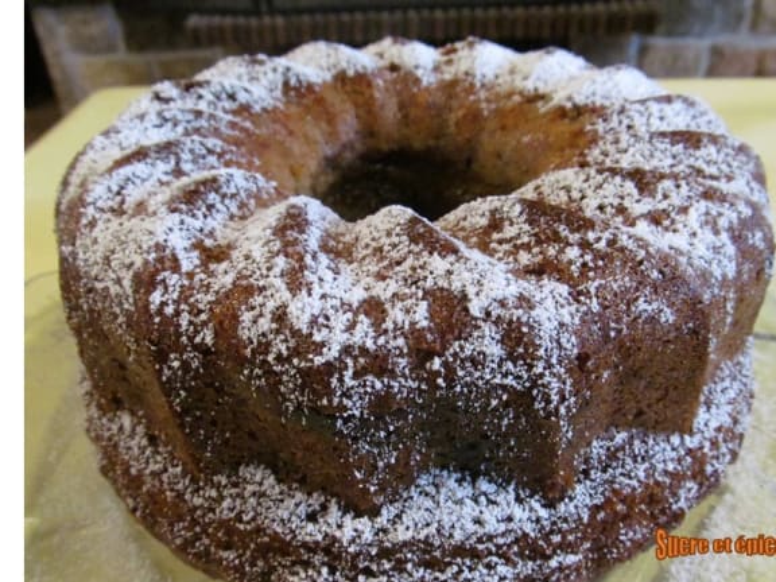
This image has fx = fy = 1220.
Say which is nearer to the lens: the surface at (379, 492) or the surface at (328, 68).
The surface at (379, 492).
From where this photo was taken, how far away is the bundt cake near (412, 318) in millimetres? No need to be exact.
About 378 mm.
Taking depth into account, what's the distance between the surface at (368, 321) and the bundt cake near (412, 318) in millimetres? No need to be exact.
About 14 mm.
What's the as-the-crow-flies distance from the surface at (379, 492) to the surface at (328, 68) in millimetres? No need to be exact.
About 220 mm.
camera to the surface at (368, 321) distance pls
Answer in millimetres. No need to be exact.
About 378 mm.
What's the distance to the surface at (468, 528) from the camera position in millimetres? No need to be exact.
About 401 mm.
